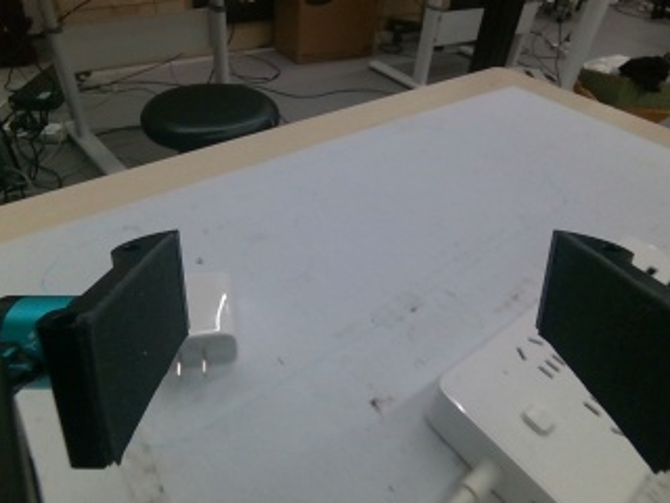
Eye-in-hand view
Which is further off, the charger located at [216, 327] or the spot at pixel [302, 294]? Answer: spot at pixel [302, 294]
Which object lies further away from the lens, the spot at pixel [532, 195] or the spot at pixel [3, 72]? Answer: spot at pixel [3, 72]
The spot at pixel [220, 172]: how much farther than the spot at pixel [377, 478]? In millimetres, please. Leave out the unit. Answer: 194
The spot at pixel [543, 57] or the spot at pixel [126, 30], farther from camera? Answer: spot at pixel [543, 57]
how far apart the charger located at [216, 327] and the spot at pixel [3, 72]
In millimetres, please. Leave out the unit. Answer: 2599
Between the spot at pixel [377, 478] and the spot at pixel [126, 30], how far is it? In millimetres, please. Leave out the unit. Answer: 1744
